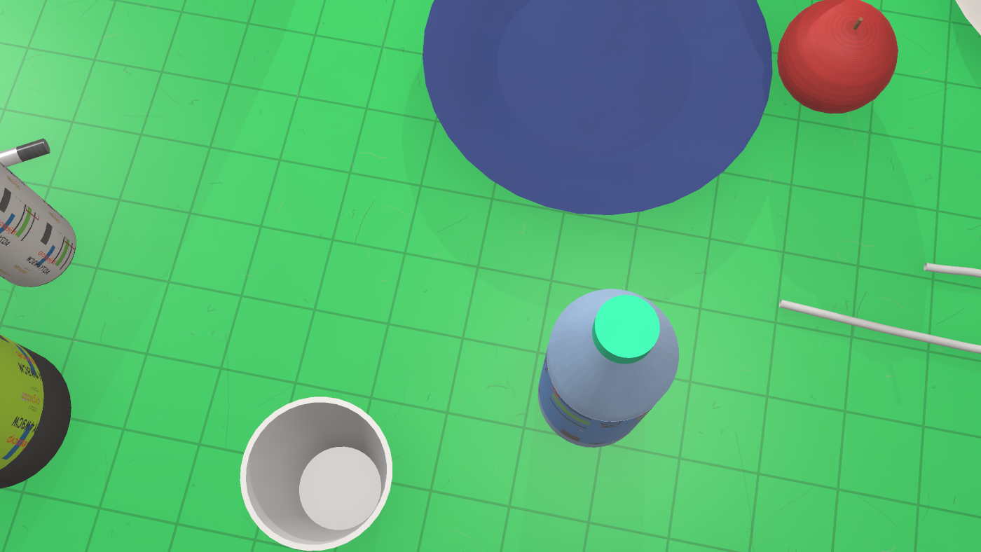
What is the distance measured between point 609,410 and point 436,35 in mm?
306

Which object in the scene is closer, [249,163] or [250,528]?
[250,528]

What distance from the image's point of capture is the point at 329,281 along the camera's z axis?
639 millimetres

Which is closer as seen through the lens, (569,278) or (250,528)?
(250,528)

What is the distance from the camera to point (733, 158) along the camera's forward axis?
64.1 centimetres

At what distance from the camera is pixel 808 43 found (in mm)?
625

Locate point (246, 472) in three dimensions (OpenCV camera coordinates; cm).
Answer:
(-12.7, 10.2, 51.4)

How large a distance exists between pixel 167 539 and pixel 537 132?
0.347 metres

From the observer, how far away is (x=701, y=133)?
65.9 cm

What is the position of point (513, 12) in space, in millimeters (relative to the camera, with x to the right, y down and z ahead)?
(16, -184, 694)

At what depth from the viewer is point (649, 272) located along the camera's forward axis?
642 millimetres

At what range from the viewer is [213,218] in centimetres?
65.2

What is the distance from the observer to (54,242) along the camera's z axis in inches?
24.07

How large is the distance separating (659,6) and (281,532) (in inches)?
17.06

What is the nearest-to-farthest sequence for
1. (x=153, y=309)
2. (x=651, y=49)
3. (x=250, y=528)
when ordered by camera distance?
(x=250, y=528) < (x=153, y=309) < (x=651, y=49)

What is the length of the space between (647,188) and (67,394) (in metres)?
0.386

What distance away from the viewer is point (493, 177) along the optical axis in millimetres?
637
